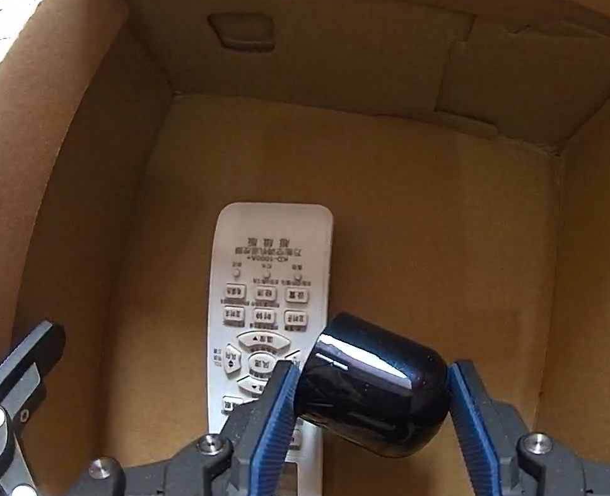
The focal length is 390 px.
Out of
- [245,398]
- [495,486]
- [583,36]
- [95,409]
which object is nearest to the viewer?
[495,486]

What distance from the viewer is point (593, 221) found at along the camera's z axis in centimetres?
12.3

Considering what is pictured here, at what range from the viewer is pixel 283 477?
0.444 feet

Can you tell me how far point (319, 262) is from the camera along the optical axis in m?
0.142

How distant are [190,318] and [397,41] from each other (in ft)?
0.468

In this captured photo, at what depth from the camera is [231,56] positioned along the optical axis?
0.521ft

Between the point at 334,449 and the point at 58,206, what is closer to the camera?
the point at 58,206

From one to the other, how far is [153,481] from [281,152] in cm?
14.6

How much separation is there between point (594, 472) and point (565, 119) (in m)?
0.144

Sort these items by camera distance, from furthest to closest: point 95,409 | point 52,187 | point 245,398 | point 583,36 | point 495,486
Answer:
point 95,409, point 245,398, point 52,187, point 583,36, point 495,486

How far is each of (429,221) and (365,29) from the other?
8.6cm

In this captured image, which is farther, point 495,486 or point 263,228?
point 263,228

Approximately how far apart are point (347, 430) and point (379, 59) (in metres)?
0.134

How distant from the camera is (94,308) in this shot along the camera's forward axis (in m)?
0.162

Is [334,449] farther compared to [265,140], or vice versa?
[265,140]

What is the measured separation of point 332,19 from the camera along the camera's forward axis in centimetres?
12.5

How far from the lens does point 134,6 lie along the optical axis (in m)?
0.129

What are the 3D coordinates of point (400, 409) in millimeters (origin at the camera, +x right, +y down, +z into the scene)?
(24, 43, 94)

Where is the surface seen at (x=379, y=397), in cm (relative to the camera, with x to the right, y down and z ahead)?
(1.9, 4.0, 9.6)

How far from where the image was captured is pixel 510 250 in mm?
155

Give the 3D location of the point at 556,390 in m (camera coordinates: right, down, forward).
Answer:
(0.101, 0.059, 0.127)

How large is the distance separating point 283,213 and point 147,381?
101mm

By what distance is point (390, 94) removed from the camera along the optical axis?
0.160 metres
